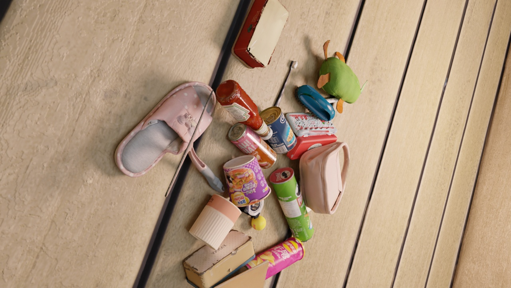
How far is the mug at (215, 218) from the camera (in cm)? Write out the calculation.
Edge pixels: (229, 200), (201, 241)
True size across the view ≈ 11.9 cm
Apparent size = √((229 - 201)² + (241 - 200)²) = 50 px
Focal length ≈ 370 px
Depth = focal length × true size / apparent size = 370 × 11.9 / 50 = 88.1 cm
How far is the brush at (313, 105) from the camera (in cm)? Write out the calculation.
Edge pixels: (298, 87), (332, 118)
True size across the view ≈ 13.5 cm
Apparent size = √((332 - 298)² + (118 - 87)²) = 46 px
Depth = focal length × true size / apparent size = 370 × 13.5 / 46 = 108.6 cm
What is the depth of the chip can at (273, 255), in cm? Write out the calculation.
Edge pixels: (247, 269), (298, 239)
True size across the view ≈ 16.7 cm
Apparent size = √((298 - 247)² + (269 - 239)²) = 59 px
Depth = focal length × true size / apparent size = 370 × 16.7 / 59 = 104.7 cm
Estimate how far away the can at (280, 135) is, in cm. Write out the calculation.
Edge pixels: (265, 108), (288, 151)
True size across the view ≈ 13.0 cm
Apparent size = √((288 - 265)² + (151 - 108)²) = 49 px
Depth = focal length × true size / apparent size = 370 × 13.0 / 49 = 98.2 cm
